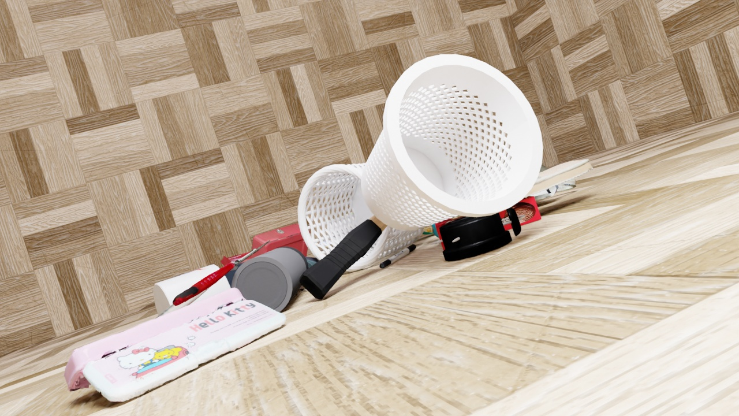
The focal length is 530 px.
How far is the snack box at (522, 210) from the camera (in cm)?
86.0
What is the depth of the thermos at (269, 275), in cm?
83.2
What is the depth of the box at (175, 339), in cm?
57.5
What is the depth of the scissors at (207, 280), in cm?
70.2
